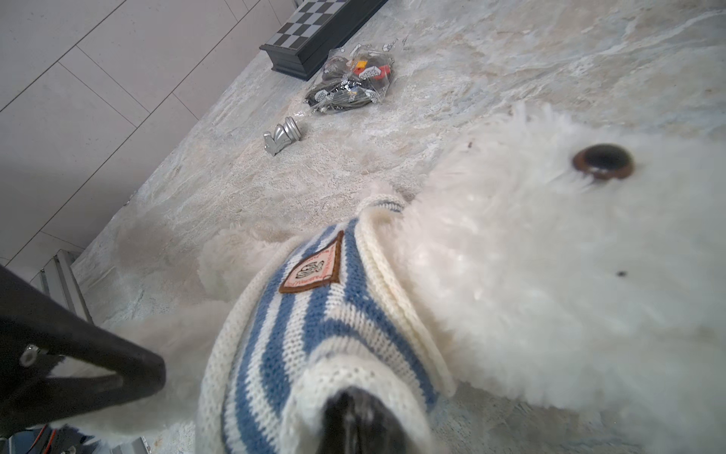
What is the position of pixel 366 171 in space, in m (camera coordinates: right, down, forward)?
(0.018, -0.073, 0.276)

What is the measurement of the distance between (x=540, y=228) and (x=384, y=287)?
52 millimetres

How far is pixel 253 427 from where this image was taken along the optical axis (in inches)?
3.12

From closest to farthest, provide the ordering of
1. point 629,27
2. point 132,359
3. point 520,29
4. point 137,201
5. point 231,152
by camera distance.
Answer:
point 132,359
point 629,27
point 520,29
point 231,152
point 137,201

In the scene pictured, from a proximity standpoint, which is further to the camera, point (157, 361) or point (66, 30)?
point (66, 30)

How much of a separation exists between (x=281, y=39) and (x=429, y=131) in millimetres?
338

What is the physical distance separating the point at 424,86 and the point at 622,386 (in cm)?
31.5

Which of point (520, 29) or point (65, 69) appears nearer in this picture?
point (520, 29)

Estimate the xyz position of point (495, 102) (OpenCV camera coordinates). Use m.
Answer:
(0.144, -0.130, 0.252)

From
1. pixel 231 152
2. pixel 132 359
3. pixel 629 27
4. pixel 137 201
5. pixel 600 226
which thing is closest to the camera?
pixel 600 226

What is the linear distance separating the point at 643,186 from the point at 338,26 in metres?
0.470

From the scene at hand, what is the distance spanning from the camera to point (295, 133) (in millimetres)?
333

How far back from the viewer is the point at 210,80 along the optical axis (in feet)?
1.848

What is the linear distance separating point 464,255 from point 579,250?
3.1 cm

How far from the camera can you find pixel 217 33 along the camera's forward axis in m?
0.545

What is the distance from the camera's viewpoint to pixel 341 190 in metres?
0.277

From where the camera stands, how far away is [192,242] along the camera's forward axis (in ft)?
1.107

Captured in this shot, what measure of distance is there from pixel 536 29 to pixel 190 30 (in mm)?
600

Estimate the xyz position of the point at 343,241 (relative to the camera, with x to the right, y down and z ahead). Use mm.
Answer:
(-3, -1, 122)

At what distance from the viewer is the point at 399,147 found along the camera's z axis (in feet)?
0.896

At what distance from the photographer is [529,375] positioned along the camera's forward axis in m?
0.078

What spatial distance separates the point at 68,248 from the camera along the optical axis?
0.483 metres

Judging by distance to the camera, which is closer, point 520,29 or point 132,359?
point 132,359
